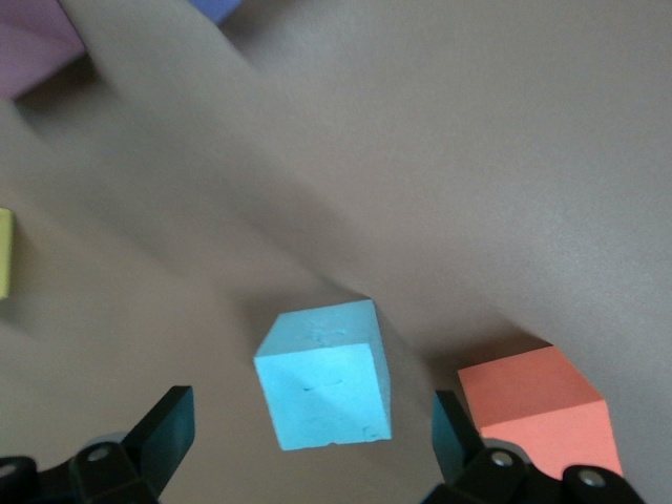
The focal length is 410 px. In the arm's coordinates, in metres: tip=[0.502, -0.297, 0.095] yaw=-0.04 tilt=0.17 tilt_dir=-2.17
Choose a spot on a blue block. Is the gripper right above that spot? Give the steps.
Blue block: at (320, 364)
Where the gripper would land: (326, 359)
Error right in the picture: about -0.004 m
Error up in the picture: about -0.003 m
Picture right, in the arm's axes = (cos(yaw), sin(yaw)) = (cos(-0.04), sin(-0.04)) = (0.999, -0.040)
Picture up, in the arm's axes = (-sin(yaw), cos(yaw)) = (0.040, 0.999)
Move = error right * picture right + error up * picture up = -0.004 * (0.999, -0.040) + (-0.003) * (0.040, 0.999) = (-0.004, -0.003) m
New position = tip + move = (0.502, -0.297) + (-0.004, -0.003) = (0.498, -0.300) m
Distance to move = sqrt((-0.004)^2 + (-0.003)^2) = 0.005 m
Lined up (within 0.02 m)? 0.005 < 0.02, so yes
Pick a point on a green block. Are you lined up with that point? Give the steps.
Green block: at (5, 214)
Where the gripper would land: (326, 359)
Error right in the picture: about -0.218 m
Error up in the picture: about 0.068 m
Picture right, in the arm's axes = (cos(yaw), sin(yaw)) = (cos(-0.04), sin(-0.04)) = (0.999, -0.040)
Picture up, in the arm's axes = (-sin(yaw), cos(yaw)) = (0.040, 0.999)
Move = error right * picture right + error up * picture up = -0.218 * (0.999, -0.040) + 0.068 * (0.040, 0.999) = (-0.215, 0.077) m
New position = tip + move = (0.502, -0.297) + (-0.215, 0.077) = (0.287, -0.220) m
Distance to move = sqrt((-0.215)^2 + 0.077^2) = 0.228 m
Lined up (within 0.02 m)? 0.228 >= 0.02, so no
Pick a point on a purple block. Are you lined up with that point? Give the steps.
Purple block: at (40, 41)
Where the gripper would land: (326, 359)
Error right in the picture: about -0.151 m
Error up in the picture: about 0.162 m
Picture right, in the arm's axes = (cos(yaw), sin(yaw)) = (cos(-0.04), sin(-0.04)) = (0.999, -0.040)
Picture up, in the arm's axes = (-sin(yaw), cos(yaw)) = (0.040, 0.999)
Move = error right * picture right + error up * picture up = -0.151 * (0.999, -0.040) + 0.162 * (0.040, 0.999) = (-0.144, 0.168) m
New position = tip + move = (0.502, -0.297) + (-0.144, 0.168) = (0.358, -0.129) m
Distance to move = sqrt((-0.144)^2 + 0.168^2) = 0.221 m
Lined up (within 0.02 m)? 0.221 >= 0.02, so no
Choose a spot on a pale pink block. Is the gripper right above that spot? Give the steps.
Pale pink block: at (530, 399)
Where the gripper would land: (326, 359)
Error right in the picture: about 0.107 m
Error up in the picture: about -0.027 m
Picture right, in the arm's axes = (cos(yaw), sin(yaw)) = (cos(-0.04), sin(-0.04)) = (0.999, -0.040)
Picture up, in the arm's axes = (-sin(yaw), cos(yaw)) = (0.040, 0.999)
Move = error right * picture right + error up * picture up = 0.107 * (0.999, -0.040) + (-0.027) * (0.040, 0.999) = (0.106, -0.031) m
New position = tip + move = (0.502, -0.297) + (0.106, -0.031) = (0.608, -0.328) m
Distance to move = sqrt(0.106^2 + (-0.031)^2) = 0.110 m
Lined up (within 0.02 m)? 0.110 >= 0.02, so no
